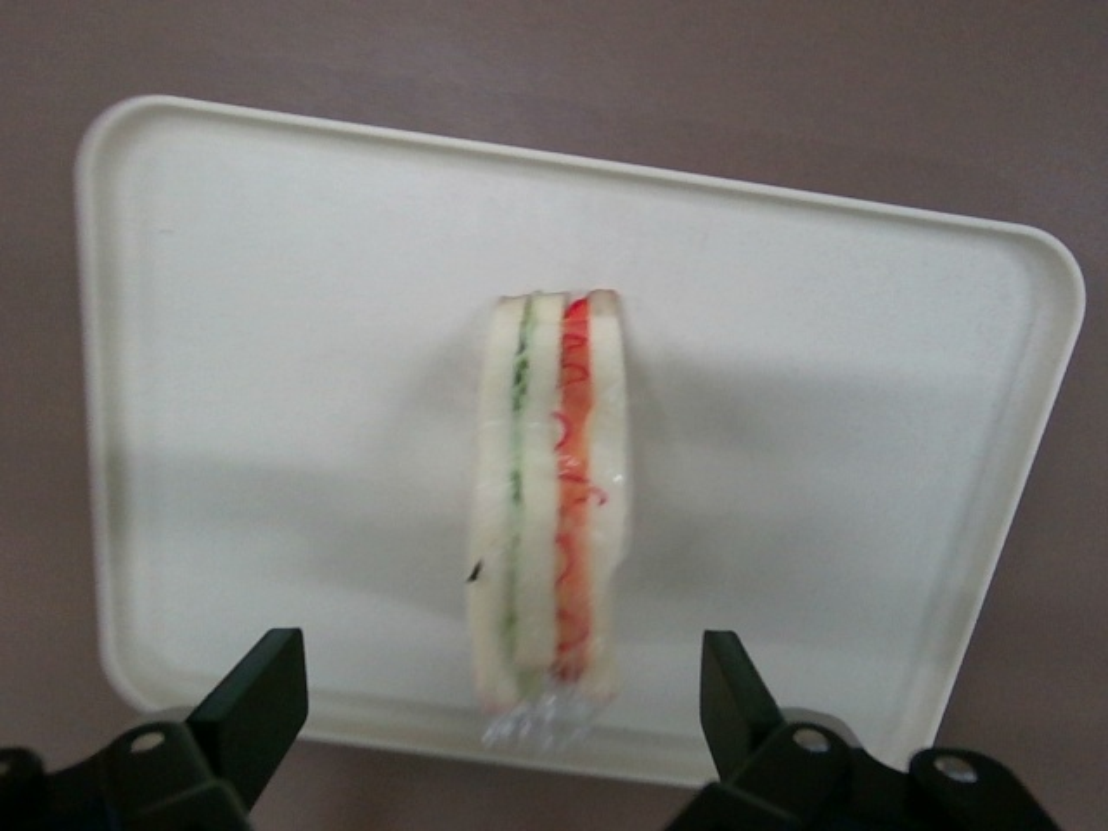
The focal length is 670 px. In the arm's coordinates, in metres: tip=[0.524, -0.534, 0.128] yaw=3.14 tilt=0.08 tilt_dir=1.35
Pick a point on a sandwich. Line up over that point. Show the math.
Sandwich: pixel (553, 502)
Going straight down, the gripper lands at: (521, 556)
Gap right in the picture ≈ 0.010 m
Gap up in the picture ≈ 0.014 m
Picture right, in the arm's axes = (cos(yaw), sin(yaw)) = (cos(3.14), sin(3.14)) = (-1.000, 0.002)
Picture up, in the arm's axes = (-sin(yaw), cos(yaw)) = (-0.002, -1.000)
Move = gap right * picture right + gap up * picture up = 0.010 * (-1.000, 0.002) + 0.014 * (-0.002, -1.000) = (-0.010, -0.014) m
Goal = tip + move = (0.524, -0.534) + (-0.010, -0.014) = (0.514, -0.548) m
Length of the move = sqrt((-0.010)^2 + (-0.014)^2) = 0.017 m
Lined up before moving (within 0.02 m)? 0.017 < 0.02, so yes
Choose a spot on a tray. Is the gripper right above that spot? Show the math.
Tray: pixel (262, 347)
Going straight down, the gripper lands at: (521, 556)
Gap right in the picture ≈ -0.108 m
Gap up in the picture ≈ 0.057 m
Picture right, in the arm's axes = (cos(yaw), sin(yaw)) = (cos(3.14), sin(3.14)) = (-1.000, 0.002)
Picture up, in the arm's axes = (-sin(yaw), cos(yaw)) = (-0.002, -1.000)
Move = gap right * picture right + gap up * picture up = -0.108 * (-1.000, 0.002) + 0.057 * (-0.002, -1.000) = (0.108, -0.057) m
Goal = tip + move = (0.524, -0.534) + (0.108, -0.057) = (0.632, -0.591) m
Length of the move = sqrt(0.108^2 + (-0.057)^2) = 0.122 m
Lined up (within 0.02 m)? 0.122 >= 0.02, so no
